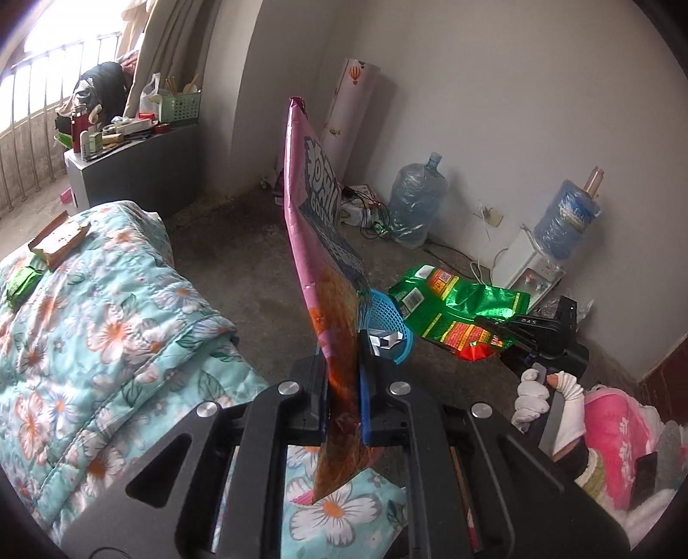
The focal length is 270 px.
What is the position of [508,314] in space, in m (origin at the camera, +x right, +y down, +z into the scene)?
(0.248, 0.063, 0.345)

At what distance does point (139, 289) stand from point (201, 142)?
119.9 cm

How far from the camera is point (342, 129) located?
1.191 m

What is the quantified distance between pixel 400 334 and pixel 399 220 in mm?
779

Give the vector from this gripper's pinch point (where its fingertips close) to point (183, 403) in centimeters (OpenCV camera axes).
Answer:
(-13.4, 7.3, 3.8)

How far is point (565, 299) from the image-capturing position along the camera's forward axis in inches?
10.96

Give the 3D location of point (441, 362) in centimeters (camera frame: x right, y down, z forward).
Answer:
(35.1, 32.7, 89.1)

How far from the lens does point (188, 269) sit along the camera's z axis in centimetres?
86.0

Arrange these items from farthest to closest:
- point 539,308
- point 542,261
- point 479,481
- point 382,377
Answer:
point 539,308, point 542,261, point 382,377, point 479,481

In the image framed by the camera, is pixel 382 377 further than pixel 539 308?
No

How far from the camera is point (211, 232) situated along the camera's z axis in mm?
1029

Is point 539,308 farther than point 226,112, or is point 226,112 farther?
point 539,308

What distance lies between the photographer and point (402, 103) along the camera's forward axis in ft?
3.863

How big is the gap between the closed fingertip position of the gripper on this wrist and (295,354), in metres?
0.690

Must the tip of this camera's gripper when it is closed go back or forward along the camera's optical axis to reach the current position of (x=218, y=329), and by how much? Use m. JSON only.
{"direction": "forward", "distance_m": 0.106}

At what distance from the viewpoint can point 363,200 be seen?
1.355 meters

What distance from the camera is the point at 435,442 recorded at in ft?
0.162

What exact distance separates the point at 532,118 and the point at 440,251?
943 mm

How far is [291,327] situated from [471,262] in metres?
1.162

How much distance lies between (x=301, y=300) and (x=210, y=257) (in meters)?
0.402

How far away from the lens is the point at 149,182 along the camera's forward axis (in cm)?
79.6

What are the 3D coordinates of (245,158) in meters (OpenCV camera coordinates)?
(-0.503, -0.577, 1.165)

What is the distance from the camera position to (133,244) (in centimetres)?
25.4

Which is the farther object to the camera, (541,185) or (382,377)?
(541,185)

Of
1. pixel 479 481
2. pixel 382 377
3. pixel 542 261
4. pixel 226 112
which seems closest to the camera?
pixel 479 481

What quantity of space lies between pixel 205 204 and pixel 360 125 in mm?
898

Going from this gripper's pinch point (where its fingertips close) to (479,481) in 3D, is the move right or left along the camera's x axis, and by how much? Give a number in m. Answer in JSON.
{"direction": "right", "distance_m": 0.031}
